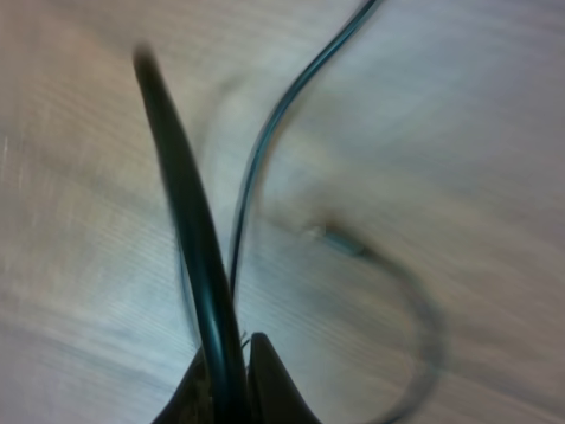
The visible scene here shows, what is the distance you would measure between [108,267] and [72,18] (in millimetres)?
150

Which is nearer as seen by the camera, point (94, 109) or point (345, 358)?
point (94, 109)

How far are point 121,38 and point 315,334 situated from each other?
0.21 m

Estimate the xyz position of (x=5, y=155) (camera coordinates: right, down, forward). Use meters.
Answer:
(-0.176, -0.036, 0.227)

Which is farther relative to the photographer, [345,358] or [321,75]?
[345,358]

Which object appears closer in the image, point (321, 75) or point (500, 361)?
point (321, 75)

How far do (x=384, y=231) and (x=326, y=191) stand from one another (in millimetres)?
39

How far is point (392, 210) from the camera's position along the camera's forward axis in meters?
0.22

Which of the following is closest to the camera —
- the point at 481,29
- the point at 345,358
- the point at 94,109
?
the point at 481,29

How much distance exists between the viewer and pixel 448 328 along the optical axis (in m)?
0.23

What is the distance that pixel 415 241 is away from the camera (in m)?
0.22

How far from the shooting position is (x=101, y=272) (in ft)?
0.79

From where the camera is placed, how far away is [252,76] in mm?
206

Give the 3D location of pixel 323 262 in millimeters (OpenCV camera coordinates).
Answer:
(23, 29, 225)

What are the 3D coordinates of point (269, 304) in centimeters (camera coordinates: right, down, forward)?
(-0.8, 5.6, 23.4)

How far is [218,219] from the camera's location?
22.5 centimetres

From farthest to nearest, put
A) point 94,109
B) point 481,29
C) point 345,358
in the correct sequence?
1. point 345,358
2. point 94,109
3. point 481,29

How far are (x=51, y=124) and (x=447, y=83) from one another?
0.736 ft

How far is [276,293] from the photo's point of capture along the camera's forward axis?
0.23 m

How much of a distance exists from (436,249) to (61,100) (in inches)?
9.18

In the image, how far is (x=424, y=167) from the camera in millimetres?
210

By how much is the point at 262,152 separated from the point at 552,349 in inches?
7.64

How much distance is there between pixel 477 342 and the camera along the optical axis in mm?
228
